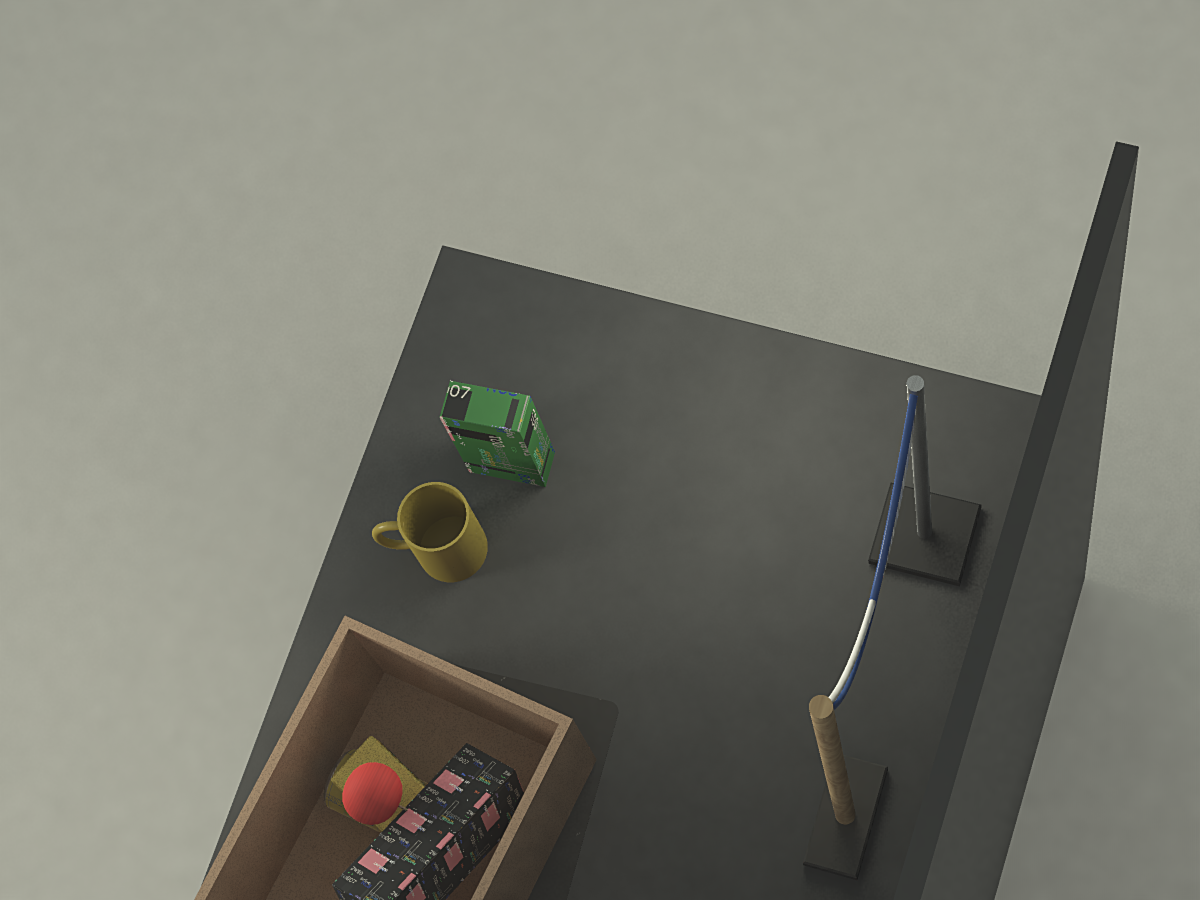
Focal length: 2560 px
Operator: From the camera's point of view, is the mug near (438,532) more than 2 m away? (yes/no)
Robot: yes
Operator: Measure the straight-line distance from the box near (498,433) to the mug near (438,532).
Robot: 0.18 m
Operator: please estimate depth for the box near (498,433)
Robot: 2.65 m
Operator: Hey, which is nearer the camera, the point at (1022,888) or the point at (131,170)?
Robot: the point at (1022,888)
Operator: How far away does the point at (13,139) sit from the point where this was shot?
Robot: 3.77 m
